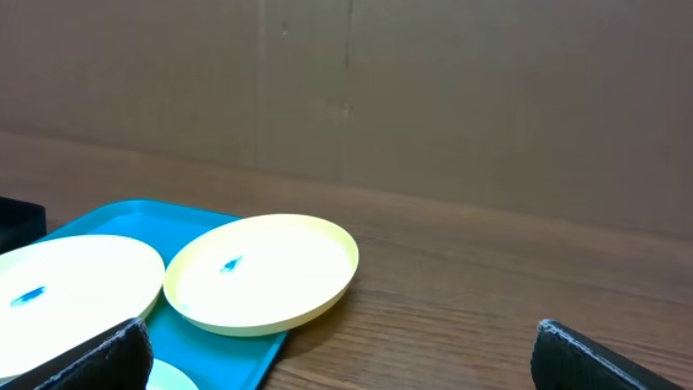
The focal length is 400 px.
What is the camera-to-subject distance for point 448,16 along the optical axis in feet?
1.73

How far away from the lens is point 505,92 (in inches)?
21.37

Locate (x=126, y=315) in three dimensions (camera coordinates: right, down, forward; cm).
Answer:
(-19.2, 10.5, 34.4)

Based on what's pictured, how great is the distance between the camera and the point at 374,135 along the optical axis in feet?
2.01

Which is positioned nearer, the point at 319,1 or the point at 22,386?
the point at 22,386

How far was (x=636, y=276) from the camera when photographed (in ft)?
1.51

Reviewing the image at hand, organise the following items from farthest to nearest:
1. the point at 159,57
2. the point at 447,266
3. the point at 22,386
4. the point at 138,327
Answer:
1. the point at 159,57
2. the point at 447,266
3. the point at 138,327
4. the point at 22,386

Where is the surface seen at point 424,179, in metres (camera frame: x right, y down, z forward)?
(0.119, -0.025, 0.618)

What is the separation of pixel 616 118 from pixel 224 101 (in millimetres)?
573

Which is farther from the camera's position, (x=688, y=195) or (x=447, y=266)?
(x=688, y=195)

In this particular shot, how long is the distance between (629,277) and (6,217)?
72.8cm

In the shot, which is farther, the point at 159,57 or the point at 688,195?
the point at 159,57

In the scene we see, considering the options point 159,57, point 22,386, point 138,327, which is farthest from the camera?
point 159,57

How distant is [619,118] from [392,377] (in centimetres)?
44.9

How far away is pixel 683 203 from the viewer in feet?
1.75

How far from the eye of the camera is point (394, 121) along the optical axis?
1.961 feet

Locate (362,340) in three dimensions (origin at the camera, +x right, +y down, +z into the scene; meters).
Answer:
(0.014, 0.126, 0.347)

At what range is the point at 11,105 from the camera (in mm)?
800

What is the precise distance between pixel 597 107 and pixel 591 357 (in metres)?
0.55

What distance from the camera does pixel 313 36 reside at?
1.915ft

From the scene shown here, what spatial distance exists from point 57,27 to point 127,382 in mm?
844

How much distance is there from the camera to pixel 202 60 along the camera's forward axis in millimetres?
645

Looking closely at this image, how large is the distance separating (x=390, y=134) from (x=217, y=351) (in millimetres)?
399
